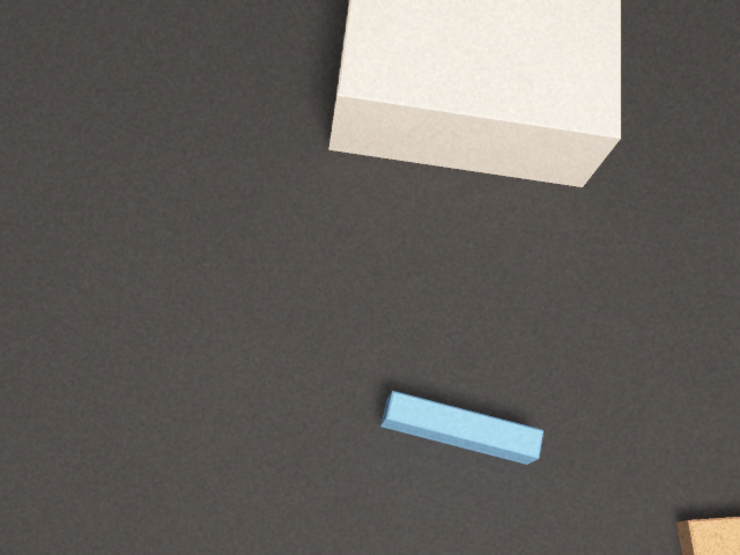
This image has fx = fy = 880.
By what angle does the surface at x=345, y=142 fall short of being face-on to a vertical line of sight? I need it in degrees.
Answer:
90
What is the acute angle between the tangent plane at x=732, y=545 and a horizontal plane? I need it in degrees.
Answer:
0
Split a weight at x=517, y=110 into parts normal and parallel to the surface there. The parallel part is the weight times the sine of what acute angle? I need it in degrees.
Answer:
0
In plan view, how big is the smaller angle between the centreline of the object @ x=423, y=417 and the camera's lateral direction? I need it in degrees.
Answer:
13
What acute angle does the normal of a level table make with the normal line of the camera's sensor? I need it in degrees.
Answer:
21
